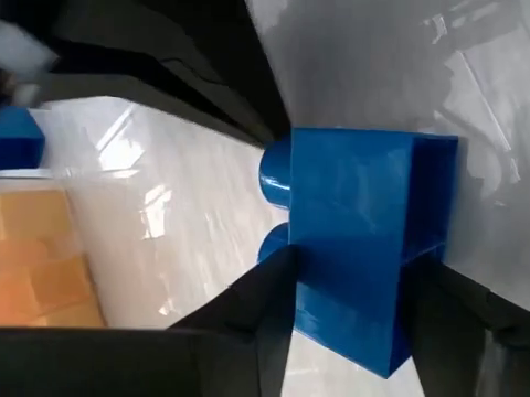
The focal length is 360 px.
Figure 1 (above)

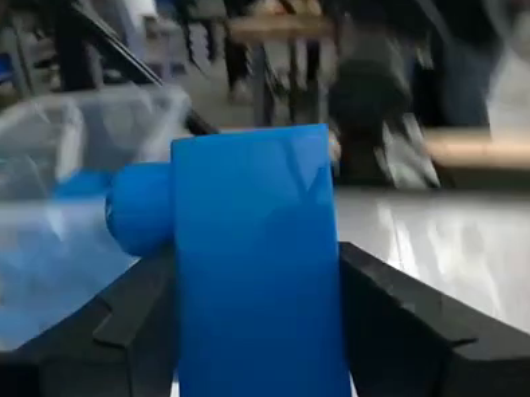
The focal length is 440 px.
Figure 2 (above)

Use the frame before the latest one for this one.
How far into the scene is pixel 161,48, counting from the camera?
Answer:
Pixel 161,48 sits about 9.7cm away.
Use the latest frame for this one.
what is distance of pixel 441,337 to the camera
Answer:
Looks like 6.5cm.
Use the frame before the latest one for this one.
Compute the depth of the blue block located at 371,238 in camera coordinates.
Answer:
Roughly 8.8cm from the viewpoint.
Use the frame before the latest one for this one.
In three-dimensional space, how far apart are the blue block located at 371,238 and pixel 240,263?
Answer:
Estimated: 8.7cm.
